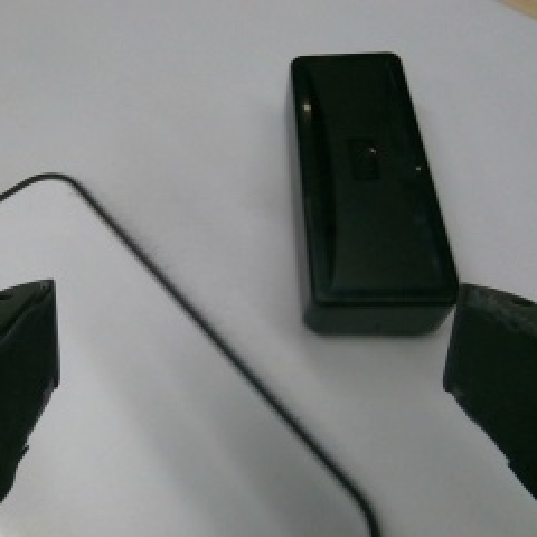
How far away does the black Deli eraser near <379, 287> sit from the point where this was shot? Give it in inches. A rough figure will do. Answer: 6
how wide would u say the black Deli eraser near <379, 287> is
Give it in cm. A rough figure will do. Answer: 5
